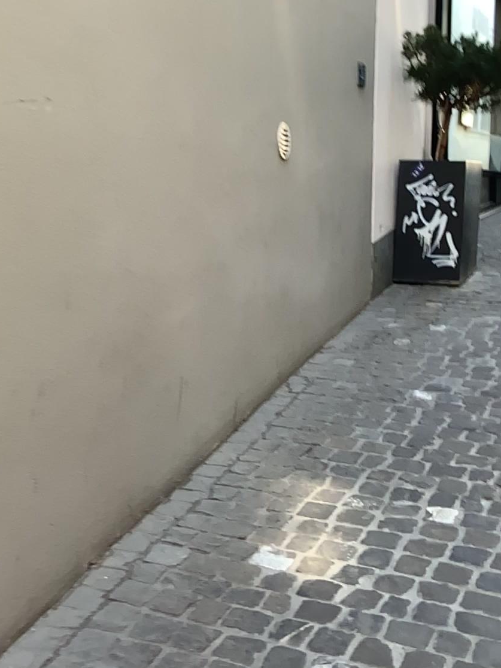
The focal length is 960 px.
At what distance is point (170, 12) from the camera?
279cm

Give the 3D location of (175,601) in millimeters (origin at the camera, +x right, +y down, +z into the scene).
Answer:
(-182, 642, 2349)

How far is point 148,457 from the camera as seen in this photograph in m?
2.86

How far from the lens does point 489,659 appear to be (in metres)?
2.10

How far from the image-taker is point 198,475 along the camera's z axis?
311 centimetres

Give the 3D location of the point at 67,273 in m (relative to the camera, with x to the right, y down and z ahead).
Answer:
(-0.45, -0.15, 2.34)

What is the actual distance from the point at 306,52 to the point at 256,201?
3.22 ft

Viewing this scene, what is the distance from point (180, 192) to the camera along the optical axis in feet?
9.68

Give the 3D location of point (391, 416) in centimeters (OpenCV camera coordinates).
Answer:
(51, 30, 358)

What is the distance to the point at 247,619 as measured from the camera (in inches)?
89.2

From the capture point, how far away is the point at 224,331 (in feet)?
11.1

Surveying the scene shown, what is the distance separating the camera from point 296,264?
4132 millimetres

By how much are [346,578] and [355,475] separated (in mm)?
651

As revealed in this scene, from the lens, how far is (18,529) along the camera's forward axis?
2196 millimetres
